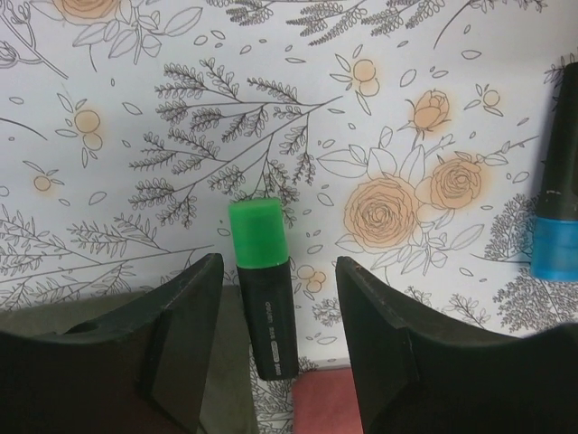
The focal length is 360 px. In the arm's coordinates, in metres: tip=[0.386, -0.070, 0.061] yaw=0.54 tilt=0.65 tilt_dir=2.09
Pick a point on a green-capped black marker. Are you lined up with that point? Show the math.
Green-capped black marker: pixel (259, 241)
Where the gripper would land if lowered straight down: (278, 244)
Gap right in the picture ≈ -0.009 m
Gap up in the picture ≈ 0.002 m
Picture right, in the arm's axes = (cos(yaw), sin(yaw)) = (cos(0.54), sin(0.54)) = (0.858, 0.514)
Picture up, in the arm's axes = (-sin(yaw), cos(yaw)) = (-0.514, 0.858)
Move = gap right × picture right + gap up × picture up = -0.009 × (0.858, 0.514) + 0.002 × (-0.514, 0.858) = (-0.009, -0.003) m
New position = tip + move = (0.386, -0.070) + (-0.009, -0.003) = (0.377, -0.073) m
Distance to move = √((-0.009)² + (-0.003)²) = 0.009 m
Lined up (within 0.02 m)? 0.009 < 0.02, so yes
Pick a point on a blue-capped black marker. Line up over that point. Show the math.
Blue-capped black marker: pixel (554, 255)
Where the gripper would land if lowered straight down: (278, 244)
Gap right in the picture ≈ 0.139 m
Gap up in the picture ≈ -0.005 m
Picture right, in the arm's axes = (cos(yaw), sin(yaw)) = (cos(0.54), sin(0.54)) = (0.858, 0.514)
Picture up, in the arm's axes = (-sin(yaw), cos(yaw)) = (-0.514, 0.858)
Move = gap right × picture right + gap up × picture up = 0.139 × (0.858, 0.514) + (-0.005) × (-0.514, 0.858) = (0.122, 0.067) m
New position = tip + move = (0.386, -0.070) + (0.122, 0.067) = (0.508, -0.003) m
Distance to move = √(0.122² + 0.067²) = 0.139 m
Already lined up (within 0.02 m)? 0.139 ≥ 0.02, so no
